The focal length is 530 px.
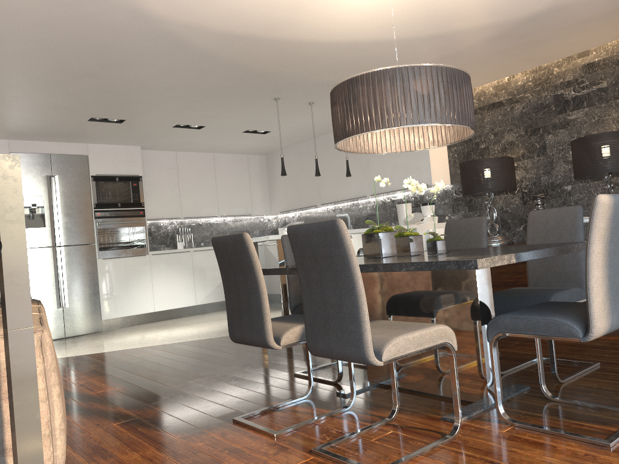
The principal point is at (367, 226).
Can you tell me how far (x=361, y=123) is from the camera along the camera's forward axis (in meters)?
2.70

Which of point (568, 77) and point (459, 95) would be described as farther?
point (568, 77)

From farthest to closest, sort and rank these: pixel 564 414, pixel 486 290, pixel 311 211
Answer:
pixel 311 211 → pixel 486 290 → pixel 564 414

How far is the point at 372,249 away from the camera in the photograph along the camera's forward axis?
124 inches

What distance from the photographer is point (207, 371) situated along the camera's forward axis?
400cm

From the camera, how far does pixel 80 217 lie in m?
6.93

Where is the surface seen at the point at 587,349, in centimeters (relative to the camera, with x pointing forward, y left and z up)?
(358, -148, -83)

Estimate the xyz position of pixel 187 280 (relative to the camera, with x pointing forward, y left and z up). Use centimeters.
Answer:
(781, 266, -78)

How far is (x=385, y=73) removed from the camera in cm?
264

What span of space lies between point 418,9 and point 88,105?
3.56m

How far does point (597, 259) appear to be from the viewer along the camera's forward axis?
81.3 inches

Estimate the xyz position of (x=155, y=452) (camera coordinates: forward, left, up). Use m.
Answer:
(2.42, 0.97, -1.03)

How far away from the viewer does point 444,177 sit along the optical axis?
6.61 m

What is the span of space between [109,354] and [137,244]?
2506 millimetres

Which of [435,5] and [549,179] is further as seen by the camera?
[549,179]

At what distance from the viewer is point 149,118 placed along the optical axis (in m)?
6.11

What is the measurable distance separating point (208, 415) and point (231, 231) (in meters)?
6.34

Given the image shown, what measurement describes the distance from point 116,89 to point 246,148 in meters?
3.52

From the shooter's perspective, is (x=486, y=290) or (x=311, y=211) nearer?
(x=486, y=290)

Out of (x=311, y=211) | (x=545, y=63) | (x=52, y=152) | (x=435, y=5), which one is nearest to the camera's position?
(x=435, y=5)

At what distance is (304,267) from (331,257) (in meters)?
0.20

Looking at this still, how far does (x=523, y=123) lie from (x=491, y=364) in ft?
12.8

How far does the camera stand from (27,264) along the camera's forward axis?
5.84 feet
